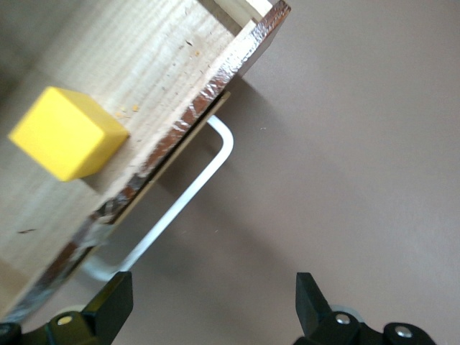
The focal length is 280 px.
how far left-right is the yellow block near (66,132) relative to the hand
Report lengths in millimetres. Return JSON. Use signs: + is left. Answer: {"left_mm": 107}
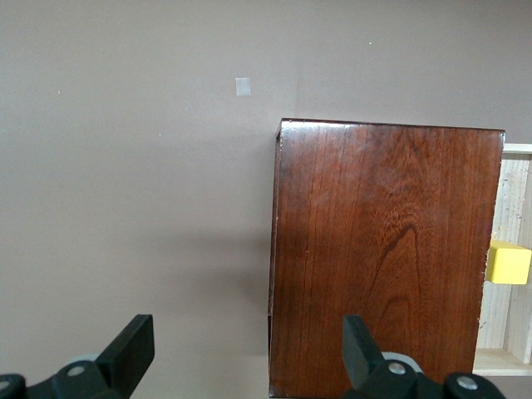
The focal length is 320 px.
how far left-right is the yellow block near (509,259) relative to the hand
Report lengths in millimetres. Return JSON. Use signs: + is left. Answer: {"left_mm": -330}
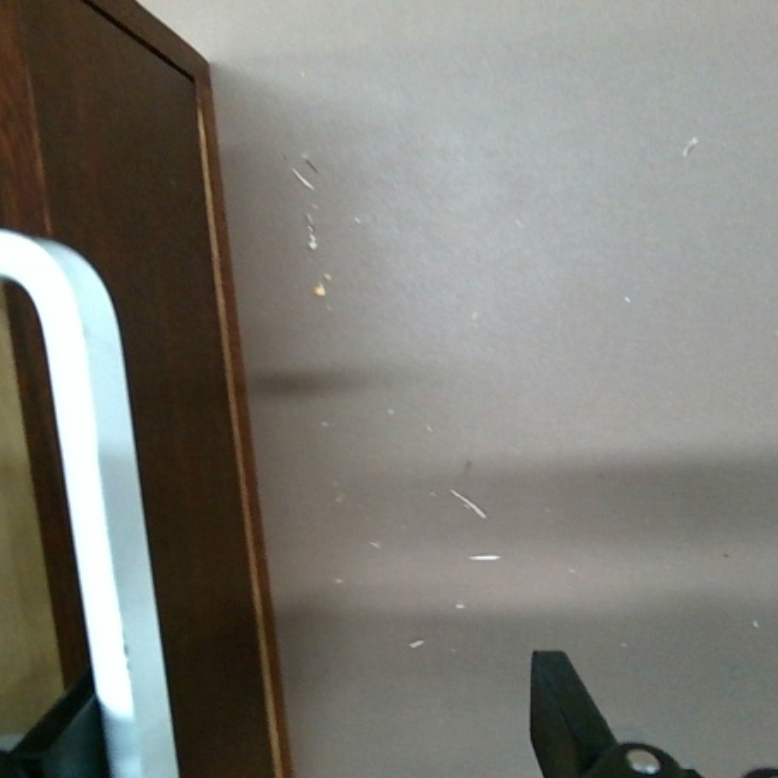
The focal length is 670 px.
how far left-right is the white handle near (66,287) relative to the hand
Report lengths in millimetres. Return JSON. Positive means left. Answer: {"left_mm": 47}
